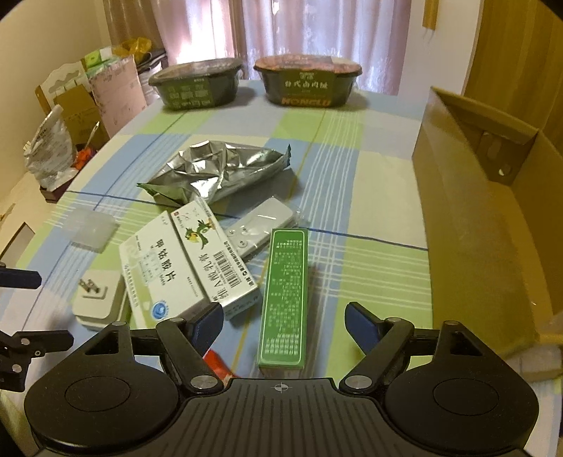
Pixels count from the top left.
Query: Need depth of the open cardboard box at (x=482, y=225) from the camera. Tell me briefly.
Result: Close to 14.5 cm.
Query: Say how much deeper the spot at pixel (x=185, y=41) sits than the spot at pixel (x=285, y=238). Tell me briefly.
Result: Estimated 86.4 cm.
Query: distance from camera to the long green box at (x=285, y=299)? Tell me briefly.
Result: Looks like 17.9 cm.
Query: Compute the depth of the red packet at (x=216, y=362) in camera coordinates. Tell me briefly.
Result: 19.0 cm or so.
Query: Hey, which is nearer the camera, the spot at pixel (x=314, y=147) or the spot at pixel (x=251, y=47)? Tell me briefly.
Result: The spot at pixel (x=314, y=147), I think.
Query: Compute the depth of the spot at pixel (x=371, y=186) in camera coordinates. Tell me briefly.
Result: Maybe 32.3 cm.
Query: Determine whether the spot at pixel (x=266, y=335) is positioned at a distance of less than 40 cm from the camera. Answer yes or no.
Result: yes
